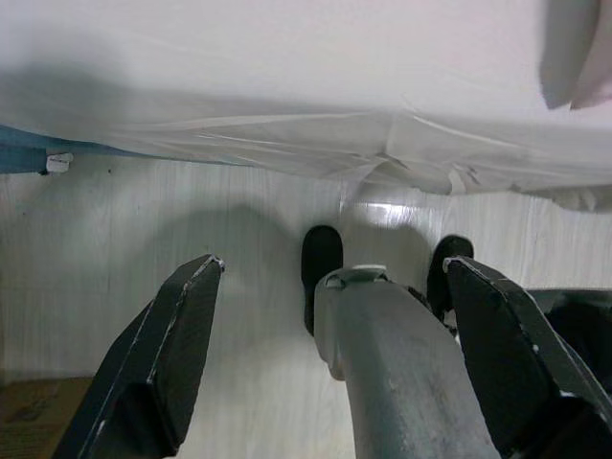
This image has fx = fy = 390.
Prompt: Point (151, 77) — depth? Roughly is fine.
Response: 21 centimetres

Prompt: How do point (463, 276) and point (81, 295) compare, which is closer to the camera?
Response: Point (463, 276)

Prompt: Check the photo: how much farther is point (358, 172) than point (335, 80)? Roughly is fine.
Response: 12 centimetres

Prompt: Check whether the distance from the camera to point (462, 327) exceeds 24 centimetres. Reply YES or NO.
Response: NO

Prompt: Find the distance between point (462, 327) and point (151, 77). Roughly is fine.
Response: 20 centimetres

